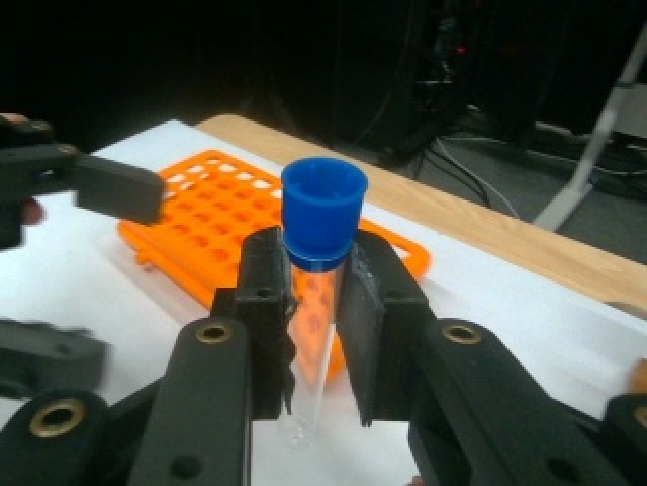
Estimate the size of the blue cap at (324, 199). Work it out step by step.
Physical size ≈ 2.0 cm
Endpoints: (324, 158), (324, 270)
Apparent size = 270 - 158 = 112 px
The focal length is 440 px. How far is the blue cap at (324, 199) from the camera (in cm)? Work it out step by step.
Distance = focal length · physical size / apparent size = 440 · 2.0 / 112 = 7.9 cm
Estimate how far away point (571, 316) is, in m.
0.316
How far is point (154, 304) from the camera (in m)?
0.342
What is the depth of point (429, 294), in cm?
33.8
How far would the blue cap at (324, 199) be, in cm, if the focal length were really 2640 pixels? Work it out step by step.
Distance = focal length · physical size / apparent size = 2640 · 2.0 / 112 = 47.1 cm
